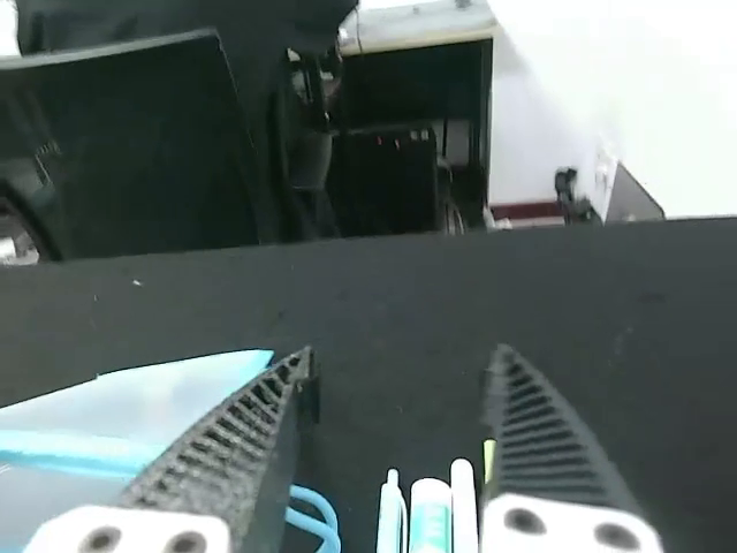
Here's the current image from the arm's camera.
What's the camera depth reading for the pens at <389, 520>? In inches, please. Tell me briefly.
Roughly 9.7 in.
what depth is the spot at <407, 497> at
In inches, please. Answer in a sentence.
It's 10.6 in away.
Which one's further back, the spot at <682, 381> or the spot at <152, 285>? Answer in a sentence.
The more distant is the spot at <152, 285>.
Out of the spot at <32, 164> and the spot at <465, 191>, which is closer in? Answer in a sentence.
That would be the spot at <32, 164>.
Which is nearer in depth, the spot at <141, 99> or the spot at <252, 424>? Answer in a sentence.
The spot at <252, 424> is in front.
